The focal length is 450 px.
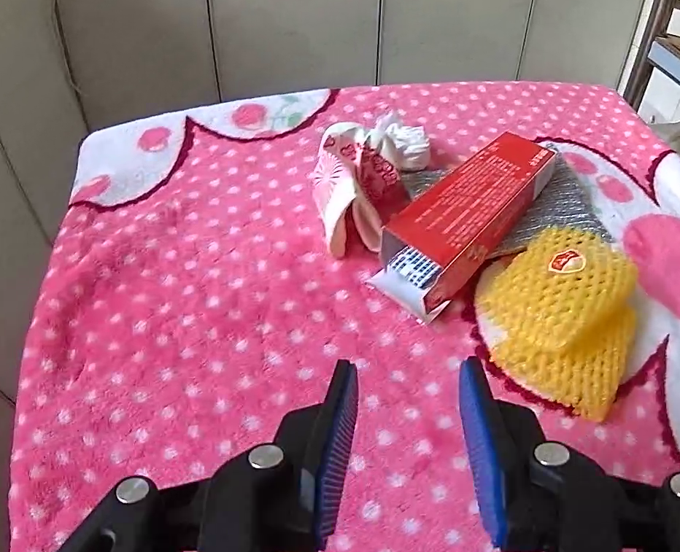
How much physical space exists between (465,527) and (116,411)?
167mm

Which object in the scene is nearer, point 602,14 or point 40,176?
point 40,176

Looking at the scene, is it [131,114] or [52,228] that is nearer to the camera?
[52,228]

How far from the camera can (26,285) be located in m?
0.72

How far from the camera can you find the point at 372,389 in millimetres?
204

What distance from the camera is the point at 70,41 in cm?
82.8

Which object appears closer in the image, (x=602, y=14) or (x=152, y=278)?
(x=152, y=278)

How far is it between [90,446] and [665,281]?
345 mm

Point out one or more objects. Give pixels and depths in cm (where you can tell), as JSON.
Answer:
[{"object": "pink dotted blanket", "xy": [182, 348], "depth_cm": 22.0}, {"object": "yellow foam fruit net", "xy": [561, 312]}, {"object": "crumpled white tissue", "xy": [404, 141], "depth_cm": 29.7}, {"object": "red toothpaste box", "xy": [466, 210], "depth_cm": 23.9}, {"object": "grey shiny scrap", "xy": [554, 210], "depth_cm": 27.1}]

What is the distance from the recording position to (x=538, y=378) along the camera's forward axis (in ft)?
0.62

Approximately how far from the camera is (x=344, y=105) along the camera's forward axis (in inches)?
13.93

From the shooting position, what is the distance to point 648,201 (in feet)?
0.94

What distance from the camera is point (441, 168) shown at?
0.31 metres

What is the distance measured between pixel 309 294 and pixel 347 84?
957mm

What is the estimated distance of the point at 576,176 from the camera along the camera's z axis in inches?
12.11

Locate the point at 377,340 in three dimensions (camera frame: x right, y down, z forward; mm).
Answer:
(18, 32, 222)

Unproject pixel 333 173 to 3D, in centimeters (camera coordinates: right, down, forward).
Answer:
(-0.4, -5.6, 24.1)

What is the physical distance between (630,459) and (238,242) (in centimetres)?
24.4
